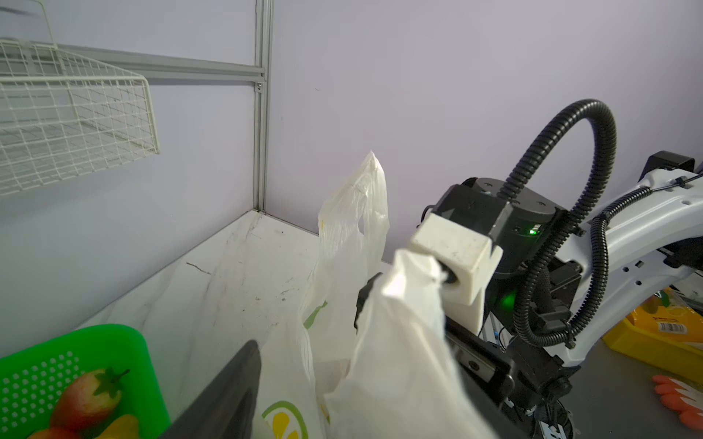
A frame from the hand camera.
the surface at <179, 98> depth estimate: 494 mm
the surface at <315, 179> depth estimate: 777 mm
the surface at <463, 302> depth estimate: 115 mm
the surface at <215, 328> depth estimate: 470 mm
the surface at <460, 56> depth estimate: 544 mm
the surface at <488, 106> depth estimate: 565 mm
